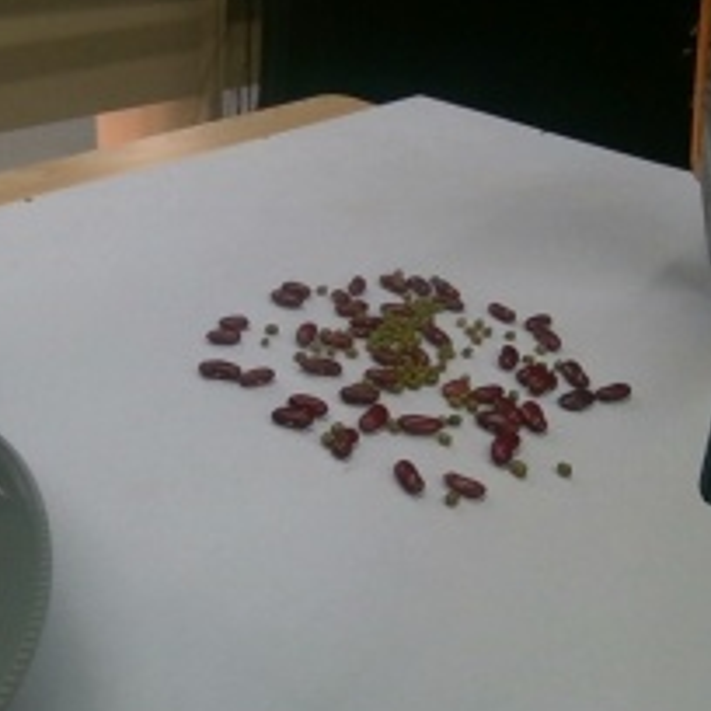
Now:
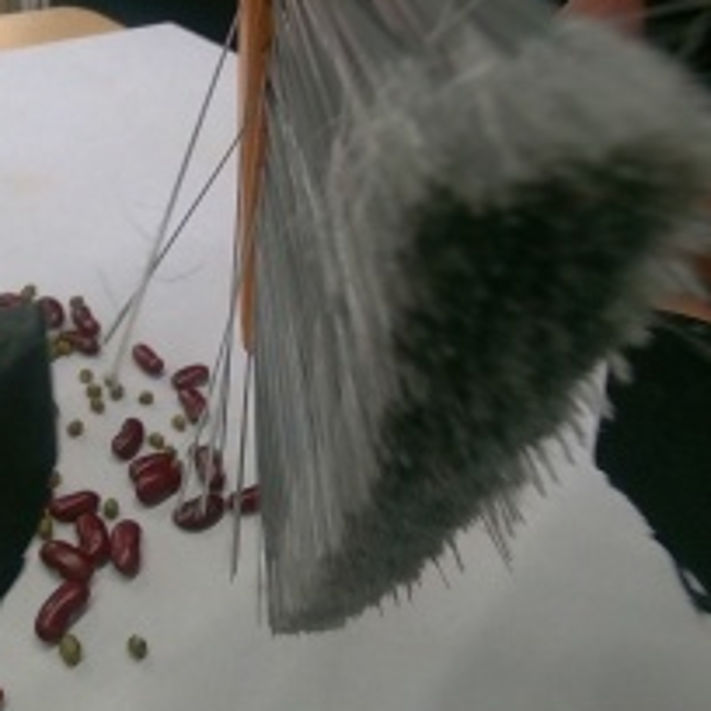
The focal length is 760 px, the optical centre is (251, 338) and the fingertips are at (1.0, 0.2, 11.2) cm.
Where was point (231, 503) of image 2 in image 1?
[597, 395]
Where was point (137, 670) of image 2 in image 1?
[568, 483]
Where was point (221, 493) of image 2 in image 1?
[589, 388]
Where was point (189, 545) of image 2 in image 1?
[576, 418]
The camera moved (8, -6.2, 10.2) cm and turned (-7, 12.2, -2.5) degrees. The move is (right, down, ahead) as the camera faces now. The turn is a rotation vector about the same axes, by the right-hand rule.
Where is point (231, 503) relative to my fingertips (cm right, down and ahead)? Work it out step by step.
Match in image 1: (597, 395)
Lens distortion: small
Without the rotation = (597, 395) rotated by (7, -12.2, 2.5) degrees = (415, 312)
Disparity in y = 312 − 503 = -191 px
Pixels from centre = 312 − 338 = -26 px
Depth = (focal length × move down − pixels from centre × move ahead) / disparity = (760 × (-6.2) − (-26) × 10.2) / (-191) = (-4712 − (-265.2)) / (-191) = -4446.8 / (-191) = 23.3 cm
Right of the camera = (x − centre x) × depth / focal length = (231 − 251) × 23.3 / 760 = -0.6 cm
Down from the camera = (y − centre y) × depth / focal length = (503 − 338) × 23.3 / 760 = 5.1 cm
From the fingertips = (right, down, depth) − fingertips = (-0.6, 5.1, 23.3) − (1.0, 0.2, 11.2) = (-1.6, 4.9, 12.1) cm
If I closed now, would that point be between the fingertips? no
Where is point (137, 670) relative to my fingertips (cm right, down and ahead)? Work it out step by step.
Match in image 1: (568, 483)
Lens distortion: small
Without the rotation = (568, 483) rotated by (7, -12.2, 2.5) degrees = (384, 392)
Disparity in y = 392 − 670 = -278 px
Pixels from centre = 392 − 338 = 54 px
Depth = (focal length × move down − pixels from centre × move ahead) / disparity = (760 × (-6.2) − 54 × 10.2) / (-278) = (-4712 − 550.8) / (-278) = -5262.8 / (-278) = 18.9 cm
Right of the camera = (x − centre x) × depth / focal length = (137 − 251) × 18.9 / 760 = -2.8 cm
Down from the camera = (y − centre y) × depth / focal length = (670 − 338) × 18.9 / 760 = 8.3 cm
From the fingertips = (right, down, depth) − fingertips = (-2.8, 8.3, 18.9) − (1.0, 0.2, 11.2) = (-3.8, 8.1, 7.7) cm
If I closed now, would that point be between the fingertips? no
